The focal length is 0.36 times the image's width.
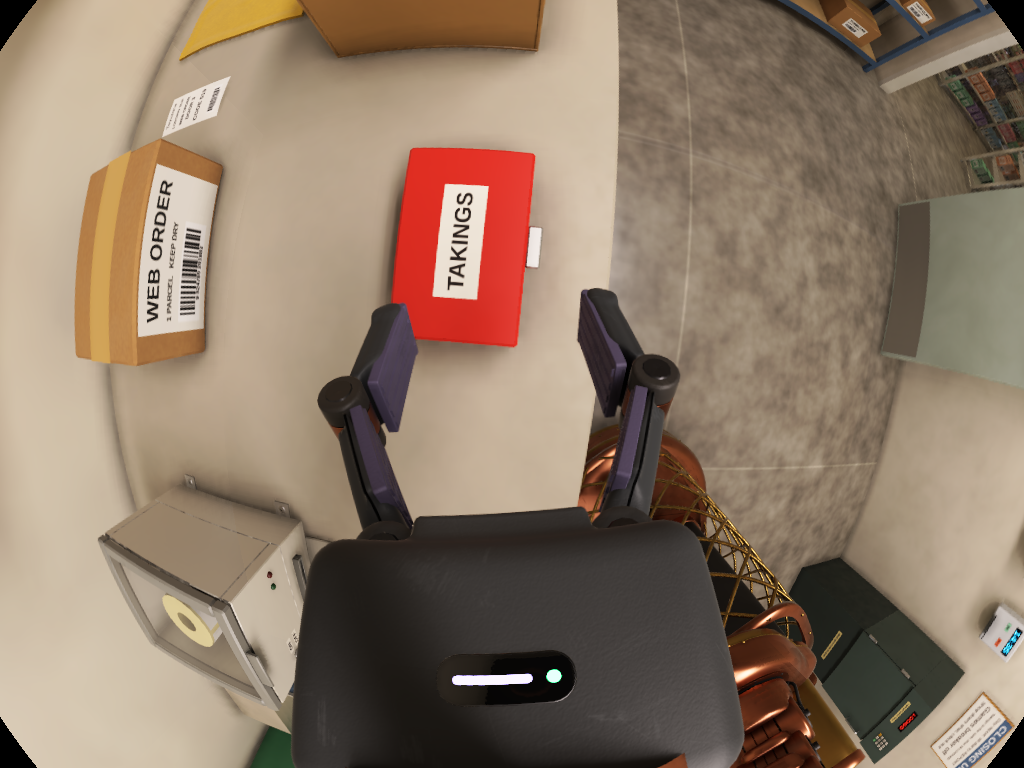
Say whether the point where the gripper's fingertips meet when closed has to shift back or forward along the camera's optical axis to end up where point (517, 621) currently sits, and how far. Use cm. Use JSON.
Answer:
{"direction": "back", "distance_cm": 9.0}

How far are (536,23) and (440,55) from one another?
96 millimetres

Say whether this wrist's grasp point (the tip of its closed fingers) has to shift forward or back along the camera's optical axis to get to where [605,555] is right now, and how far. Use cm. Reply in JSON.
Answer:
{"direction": "back", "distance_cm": 8.4}

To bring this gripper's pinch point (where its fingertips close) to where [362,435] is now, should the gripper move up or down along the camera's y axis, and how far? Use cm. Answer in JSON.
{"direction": "down", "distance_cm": 3.1}

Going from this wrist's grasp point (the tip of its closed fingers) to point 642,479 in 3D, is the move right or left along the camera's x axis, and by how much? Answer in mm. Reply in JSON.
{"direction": "right", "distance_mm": 37}

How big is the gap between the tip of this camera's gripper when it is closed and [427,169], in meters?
0.17

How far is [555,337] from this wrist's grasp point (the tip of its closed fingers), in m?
0.17

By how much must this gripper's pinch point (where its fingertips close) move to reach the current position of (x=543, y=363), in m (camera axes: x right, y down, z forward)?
(0.032, 0.001, 0.165)

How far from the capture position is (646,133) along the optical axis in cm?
105.2

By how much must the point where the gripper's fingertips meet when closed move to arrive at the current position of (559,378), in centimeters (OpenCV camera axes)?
(4.5, 1.3, 16.8)

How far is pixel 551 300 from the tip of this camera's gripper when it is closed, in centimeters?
16.8

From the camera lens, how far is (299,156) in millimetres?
258

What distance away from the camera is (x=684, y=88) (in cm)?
100.5

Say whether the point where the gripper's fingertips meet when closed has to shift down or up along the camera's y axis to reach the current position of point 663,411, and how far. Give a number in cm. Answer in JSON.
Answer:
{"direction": "down", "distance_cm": 2.6}

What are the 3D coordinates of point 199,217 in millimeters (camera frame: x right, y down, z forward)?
(-305, -163, 241)

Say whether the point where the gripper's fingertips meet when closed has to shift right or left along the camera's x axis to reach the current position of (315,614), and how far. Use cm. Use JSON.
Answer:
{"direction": "left", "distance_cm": 2.5}

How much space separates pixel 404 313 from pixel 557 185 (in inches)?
8.32

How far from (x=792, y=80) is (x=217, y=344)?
228.0cm

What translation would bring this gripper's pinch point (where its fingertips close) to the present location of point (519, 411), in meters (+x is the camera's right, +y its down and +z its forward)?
(0.012, 0.041, 0.173)

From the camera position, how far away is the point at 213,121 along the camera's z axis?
9.42 inches
